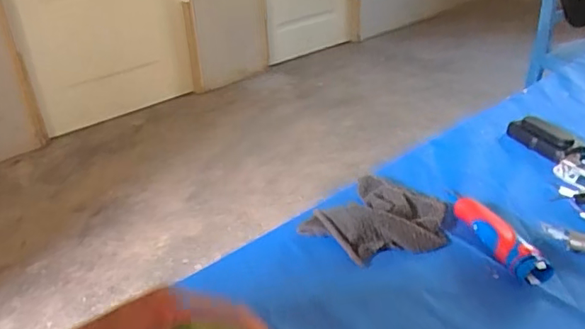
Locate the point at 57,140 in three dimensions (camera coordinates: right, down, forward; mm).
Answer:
(-1065, -111, 2350)

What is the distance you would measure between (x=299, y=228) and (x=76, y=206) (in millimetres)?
1492

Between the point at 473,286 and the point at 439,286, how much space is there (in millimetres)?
31

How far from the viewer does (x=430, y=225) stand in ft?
1.816

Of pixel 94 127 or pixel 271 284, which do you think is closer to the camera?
pixel 271 284

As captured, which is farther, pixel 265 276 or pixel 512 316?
pixel 265 276

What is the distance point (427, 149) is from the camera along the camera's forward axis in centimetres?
70.2

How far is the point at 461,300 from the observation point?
47.2 cm

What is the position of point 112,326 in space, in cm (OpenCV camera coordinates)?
(-10.7, 9.6, 30.8)

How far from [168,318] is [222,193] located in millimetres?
1448

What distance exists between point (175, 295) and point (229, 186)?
5.262ft

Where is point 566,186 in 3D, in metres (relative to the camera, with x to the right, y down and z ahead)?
(0.323, 0.025, 0.610)

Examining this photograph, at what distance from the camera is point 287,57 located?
292.6 cm

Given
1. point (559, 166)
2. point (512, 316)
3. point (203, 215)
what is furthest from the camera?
point (203, 215)

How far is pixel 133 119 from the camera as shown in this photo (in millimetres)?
2360

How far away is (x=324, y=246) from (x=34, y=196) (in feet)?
5.559

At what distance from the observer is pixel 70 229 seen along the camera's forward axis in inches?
69.69

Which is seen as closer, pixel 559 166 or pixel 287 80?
pixel 559 166

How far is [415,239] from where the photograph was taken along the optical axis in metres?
0.537

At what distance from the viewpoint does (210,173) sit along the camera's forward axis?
6.403ft

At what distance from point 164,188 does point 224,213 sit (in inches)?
12.27

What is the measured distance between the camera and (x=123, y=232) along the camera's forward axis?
1.601 m

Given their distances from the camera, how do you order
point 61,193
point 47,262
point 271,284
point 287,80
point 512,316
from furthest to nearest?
point 287,80 > point 61,193 > point 47,262 > point 271,284 > point 512,316
